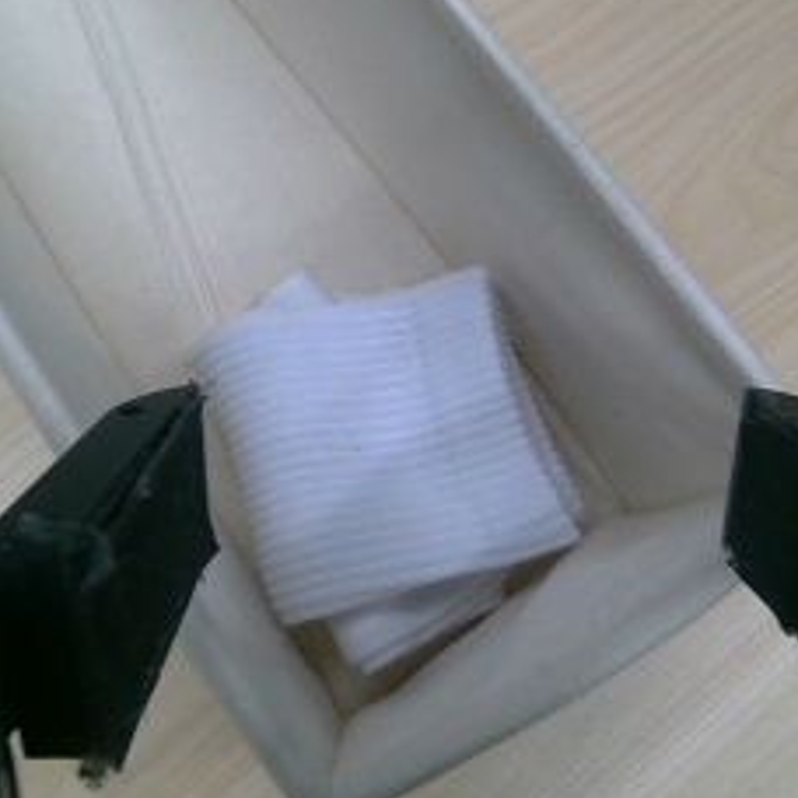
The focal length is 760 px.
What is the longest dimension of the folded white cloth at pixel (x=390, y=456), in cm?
10 centimeters.
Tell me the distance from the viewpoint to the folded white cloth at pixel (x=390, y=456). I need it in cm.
18 centimeters.
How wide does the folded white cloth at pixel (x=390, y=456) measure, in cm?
7 centimeters.
